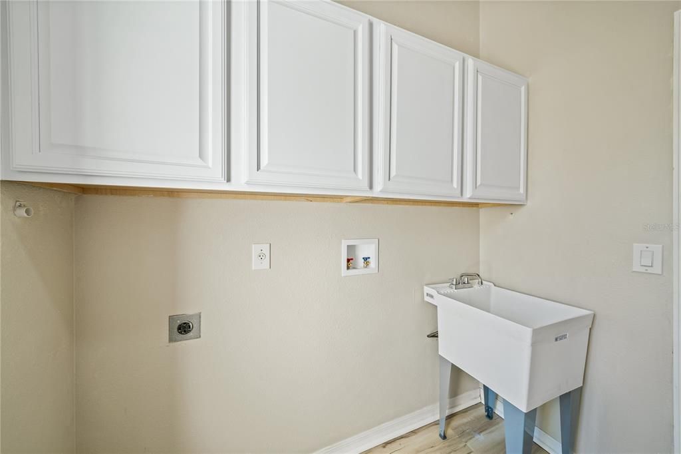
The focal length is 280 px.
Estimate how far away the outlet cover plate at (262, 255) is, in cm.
125.8
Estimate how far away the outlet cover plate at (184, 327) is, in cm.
112.9
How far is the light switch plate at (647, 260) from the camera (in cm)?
114.4
